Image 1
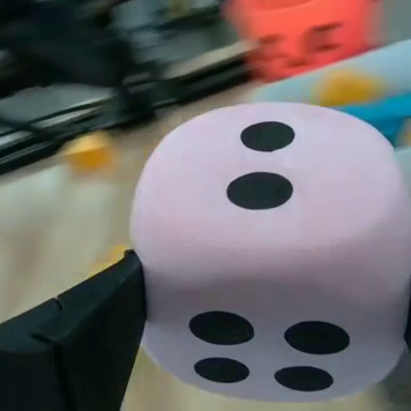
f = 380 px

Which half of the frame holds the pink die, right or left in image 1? right
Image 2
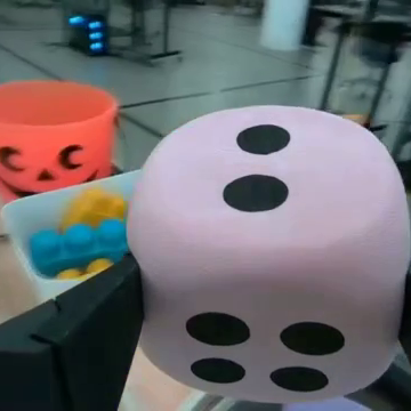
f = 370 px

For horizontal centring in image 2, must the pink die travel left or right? left
